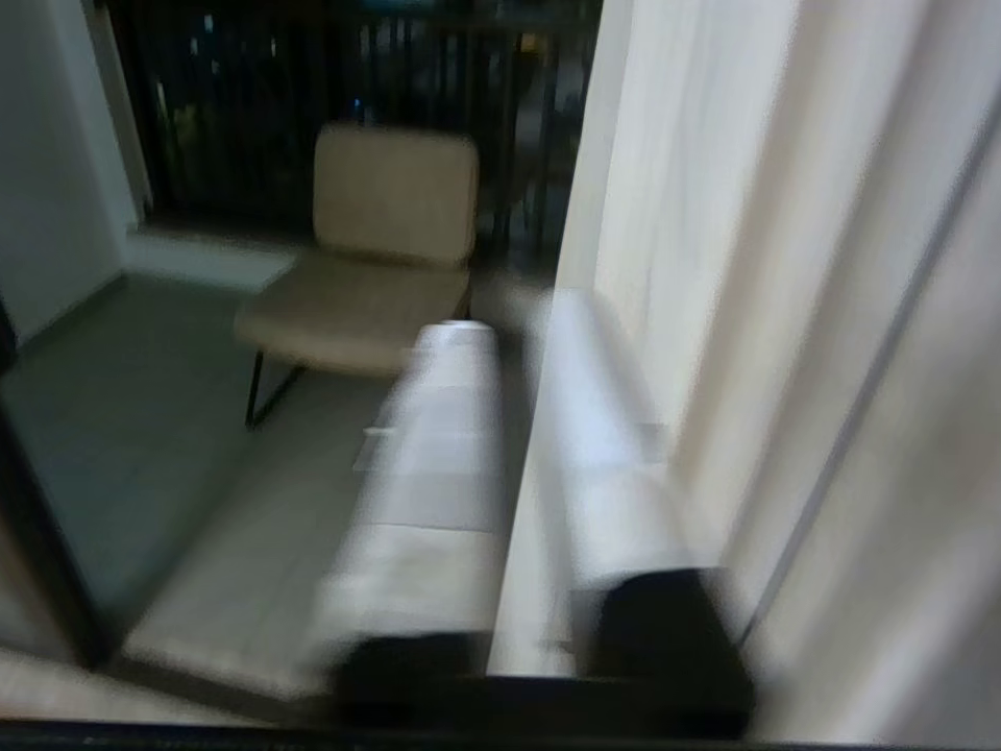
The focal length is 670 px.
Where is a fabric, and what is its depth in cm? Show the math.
Pixel: (396, 175)
Edge pixels: (314, 187), (475, 203)
Apparent size = sqrt((475 - 314)^2 + (203 - 187)^2) = 162 px
True size ≈ 52.1 cm
Depth = focal length * true size / apparent size = 670 * 52.1 / 162 = 215.5 cm
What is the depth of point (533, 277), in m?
2.301
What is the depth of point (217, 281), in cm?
273.5
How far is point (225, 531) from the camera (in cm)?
178.0
